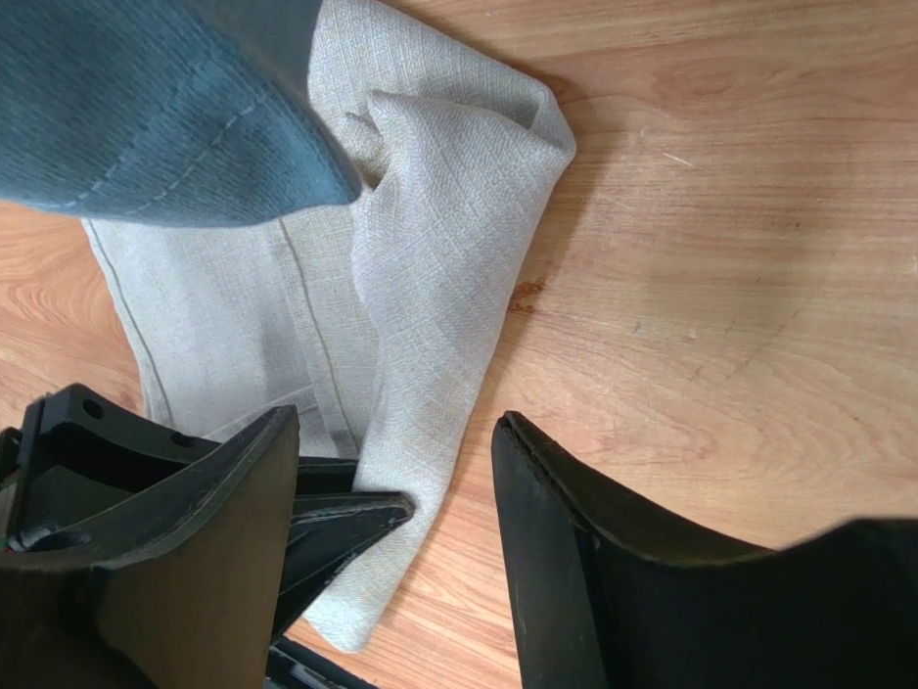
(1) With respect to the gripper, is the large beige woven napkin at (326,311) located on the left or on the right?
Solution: Easy: left.
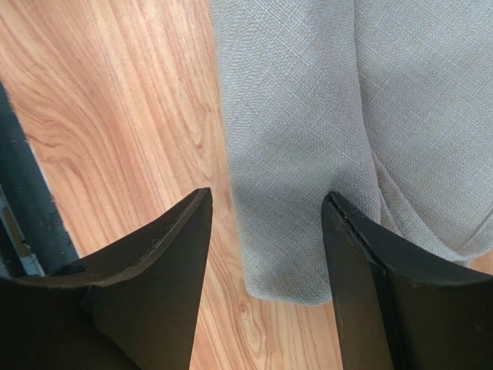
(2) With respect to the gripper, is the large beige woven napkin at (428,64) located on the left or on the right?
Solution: Easy: right.
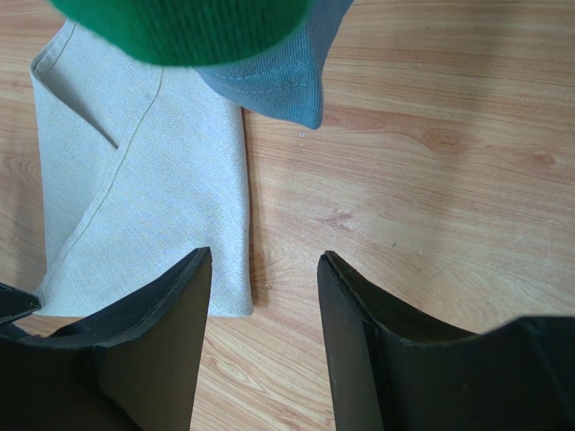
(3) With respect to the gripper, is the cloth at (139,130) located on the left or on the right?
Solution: Easy: left.
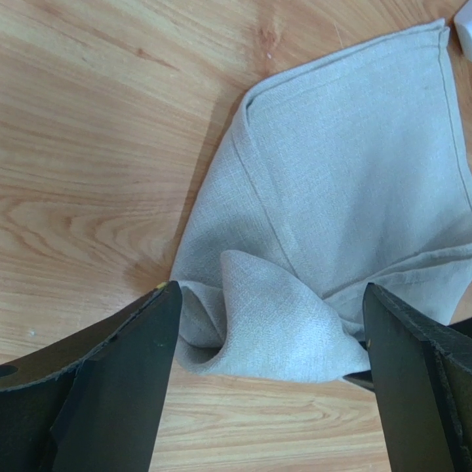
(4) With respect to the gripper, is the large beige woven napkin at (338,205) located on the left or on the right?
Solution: Easy: right.
